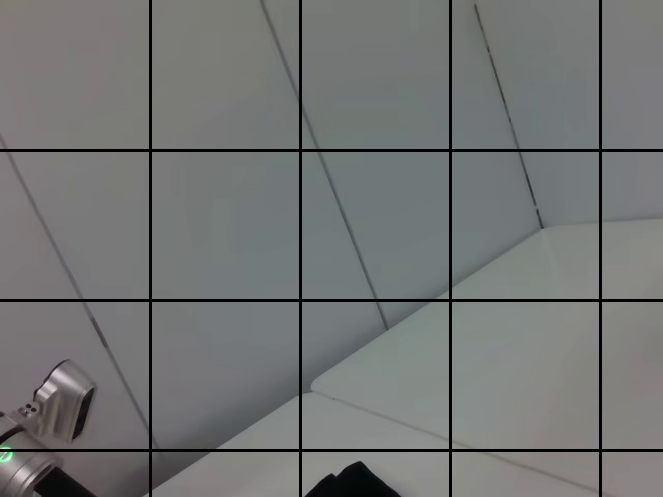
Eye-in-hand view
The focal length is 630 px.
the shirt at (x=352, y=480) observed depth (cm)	63.4
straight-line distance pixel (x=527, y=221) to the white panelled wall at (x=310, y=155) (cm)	46.1
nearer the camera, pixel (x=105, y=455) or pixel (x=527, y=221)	pixel (x=105, y=455)
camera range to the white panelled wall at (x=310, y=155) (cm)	95.6
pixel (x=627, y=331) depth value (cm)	72.2
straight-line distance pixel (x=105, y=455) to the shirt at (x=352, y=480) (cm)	39.3
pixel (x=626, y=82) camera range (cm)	95.0
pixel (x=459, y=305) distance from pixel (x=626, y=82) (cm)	41.8
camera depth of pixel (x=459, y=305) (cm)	98.8
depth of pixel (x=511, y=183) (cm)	114.9
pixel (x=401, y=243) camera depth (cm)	104.5
